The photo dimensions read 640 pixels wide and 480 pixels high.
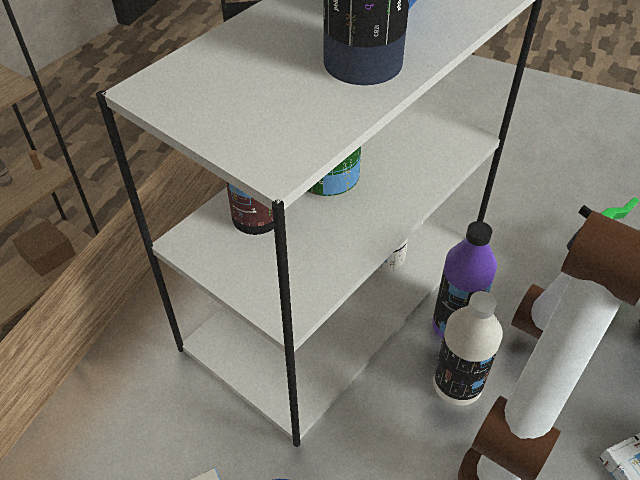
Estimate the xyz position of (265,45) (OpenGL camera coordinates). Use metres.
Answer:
(-0.054, 0.193, -0.649)

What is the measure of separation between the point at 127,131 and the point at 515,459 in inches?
84.77

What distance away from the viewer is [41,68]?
2.780m

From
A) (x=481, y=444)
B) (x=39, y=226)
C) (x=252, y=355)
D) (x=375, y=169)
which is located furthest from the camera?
(x=39, y=226)

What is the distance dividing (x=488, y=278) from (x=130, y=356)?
50.5 centimetres

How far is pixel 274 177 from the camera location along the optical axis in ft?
1.724

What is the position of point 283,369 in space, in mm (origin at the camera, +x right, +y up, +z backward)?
(-50, -177, -897)

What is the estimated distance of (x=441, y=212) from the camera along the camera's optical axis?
3.625 feet

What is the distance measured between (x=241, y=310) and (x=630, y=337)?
586 mm

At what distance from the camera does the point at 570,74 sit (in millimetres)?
2727

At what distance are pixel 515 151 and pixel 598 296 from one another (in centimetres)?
64.7

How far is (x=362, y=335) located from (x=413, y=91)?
0.431m

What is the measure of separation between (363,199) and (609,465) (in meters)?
0.447

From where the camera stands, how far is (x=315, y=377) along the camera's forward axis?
0.889 metres

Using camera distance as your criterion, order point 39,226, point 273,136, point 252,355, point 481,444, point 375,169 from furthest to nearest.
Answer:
point 39,226 → point 252,355 → point 375,169 → point 481,444 → point 273,136

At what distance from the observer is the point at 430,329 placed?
0.952 m

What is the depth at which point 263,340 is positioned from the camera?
0.928 metres

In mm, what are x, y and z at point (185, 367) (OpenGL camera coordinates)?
(-188, -178, -914)

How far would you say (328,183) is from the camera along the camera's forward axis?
78.9 cm

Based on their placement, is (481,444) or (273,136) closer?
(273,136)

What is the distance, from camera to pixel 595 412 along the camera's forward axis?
2.841 feet

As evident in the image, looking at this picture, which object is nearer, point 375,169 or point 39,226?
point 375,169
